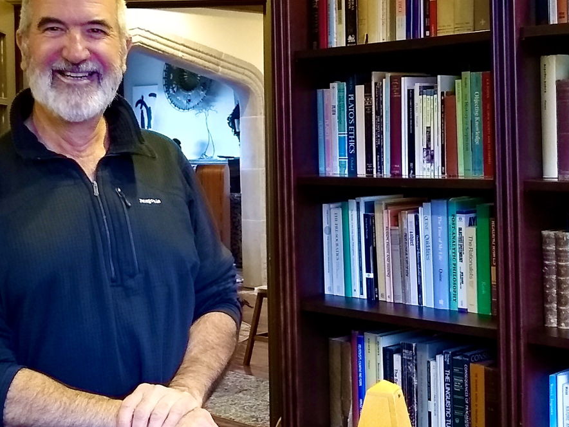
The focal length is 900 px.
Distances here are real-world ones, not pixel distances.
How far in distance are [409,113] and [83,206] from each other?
3.20 feet

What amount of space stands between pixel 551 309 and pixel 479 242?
0.73 feet

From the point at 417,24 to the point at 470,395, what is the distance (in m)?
0.90

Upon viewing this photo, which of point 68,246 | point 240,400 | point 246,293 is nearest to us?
point 68,246

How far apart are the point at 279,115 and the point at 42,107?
2.77 ft

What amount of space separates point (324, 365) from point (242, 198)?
5655mm

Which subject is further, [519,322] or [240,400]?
[240,400]

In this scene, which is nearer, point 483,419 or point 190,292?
point 190,292

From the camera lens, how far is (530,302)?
6.60 feet

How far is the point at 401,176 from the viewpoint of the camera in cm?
221

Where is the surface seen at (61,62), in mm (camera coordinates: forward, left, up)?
(1578, 402, 271)

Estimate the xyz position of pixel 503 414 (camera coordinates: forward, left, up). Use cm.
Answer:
(202, -47, -43)

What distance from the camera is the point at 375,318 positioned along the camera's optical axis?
223cm

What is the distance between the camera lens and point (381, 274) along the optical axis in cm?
233

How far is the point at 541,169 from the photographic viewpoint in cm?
201

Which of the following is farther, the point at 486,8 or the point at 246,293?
the point at 246,293

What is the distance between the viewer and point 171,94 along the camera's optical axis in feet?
31.7

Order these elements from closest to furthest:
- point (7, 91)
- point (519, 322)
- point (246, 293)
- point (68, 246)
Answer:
point (68, 246) → point (519, 322) → point (7, 91) → point (246, 293)

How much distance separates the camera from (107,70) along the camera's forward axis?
5.29 ft

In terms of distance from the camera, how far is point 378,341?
92.1 inches

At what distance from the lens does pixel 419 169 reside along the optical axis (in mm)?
2207

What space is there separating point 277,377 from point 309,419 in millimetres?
342

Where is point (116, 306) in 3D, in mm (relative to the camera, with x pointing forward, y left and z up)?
(1536, 287, -157)
